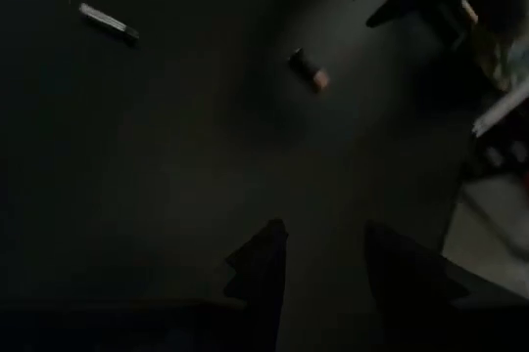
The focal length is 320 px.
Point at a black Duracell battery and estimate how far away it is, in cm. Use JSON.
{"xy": [97, 18], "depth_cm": 25.6}
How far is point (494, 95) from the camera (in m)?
0.501
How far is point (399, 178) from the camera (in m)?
0.407
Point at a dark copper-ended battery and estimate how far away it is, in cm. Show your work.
Position in the image: (311, 72)
Endpoints: (292, 55), (324, 87)
Span in the image = sqrt((324 - 292)^2 + (87 - 55)^2) = 45 px
True span ≈ 5.2 cm
Depth = focal length * true span / span in the image = 320 * 5.2 / 45 = 37.0 cm
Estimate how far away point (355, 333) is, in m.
0.326
